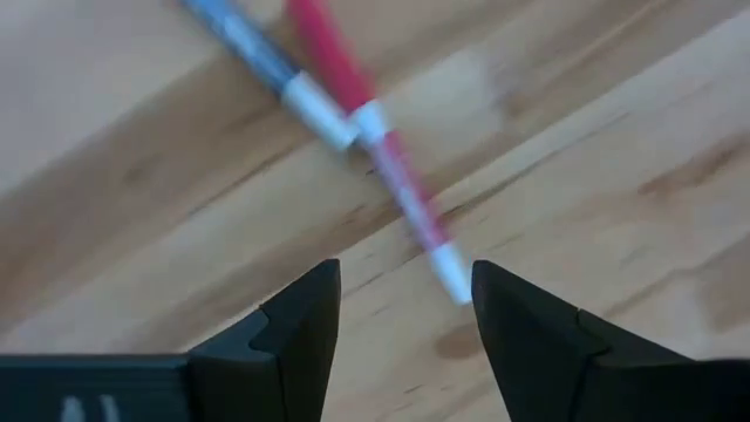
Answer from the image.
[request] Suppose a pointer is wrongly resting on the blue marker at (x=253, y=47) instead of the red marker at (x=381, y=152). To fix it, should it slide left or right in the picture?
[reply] right
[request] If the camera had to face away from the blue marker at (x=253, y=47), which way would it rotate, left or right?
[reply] right
